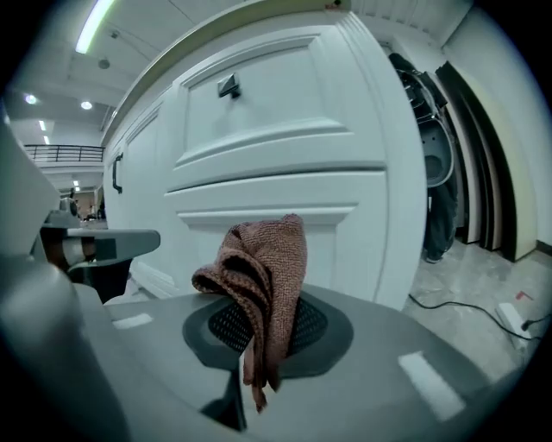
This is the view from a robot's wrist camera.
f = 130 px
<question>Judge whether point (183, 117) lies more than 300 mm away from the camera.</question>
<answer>nope</answer>
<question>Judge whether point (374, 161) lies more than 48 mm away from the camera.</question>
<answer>yep</answer>
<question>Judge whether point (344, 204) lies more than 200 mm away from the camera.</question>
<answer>nope</answer>
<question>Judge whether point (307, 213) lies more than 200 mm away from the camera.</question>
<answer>nope</answer>
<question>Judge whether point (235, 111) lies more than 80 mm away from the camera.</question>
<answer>yep</answer>
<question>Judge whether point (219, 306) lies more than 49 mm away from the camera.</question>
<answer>yep</answer>
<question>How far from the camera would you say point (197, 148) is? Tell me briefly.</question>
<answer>Roughly 147 mm.</answer>
